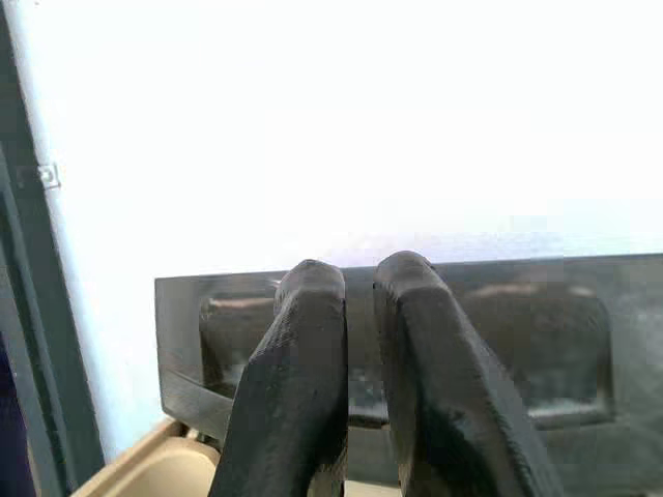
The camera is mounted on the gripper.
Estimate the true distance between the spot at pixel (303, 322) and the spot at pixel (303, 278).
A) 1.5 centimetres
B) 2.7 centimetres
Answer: A
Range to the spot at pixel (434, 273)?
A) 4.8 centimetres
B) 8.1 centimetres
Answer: B
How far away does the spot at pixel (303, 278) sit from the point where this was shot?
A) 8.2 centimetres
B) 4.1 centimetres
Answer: A
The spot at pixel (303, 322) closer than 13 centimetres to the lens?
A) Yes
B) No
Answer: A
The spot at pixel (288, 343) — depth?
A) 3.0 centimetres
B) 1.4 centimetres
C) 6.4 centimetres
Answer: C
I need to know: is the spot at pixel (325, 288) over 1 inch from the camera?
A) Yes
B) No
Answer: A
